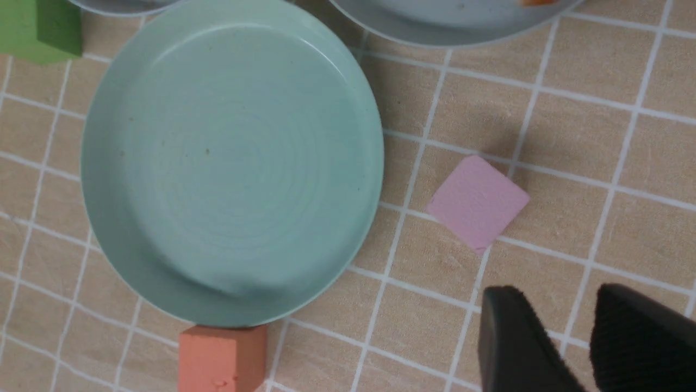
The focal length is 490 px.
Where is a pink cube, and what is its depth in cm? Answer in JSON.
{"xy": [479, 200], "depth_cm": 22.8}
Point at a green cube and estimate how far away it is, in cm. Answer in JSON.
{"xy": [39, 22], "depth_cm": 29.5}
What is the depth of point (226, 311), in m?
0.283
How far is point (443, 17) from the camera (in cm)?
26.4
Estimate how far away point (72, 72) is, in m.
0.326
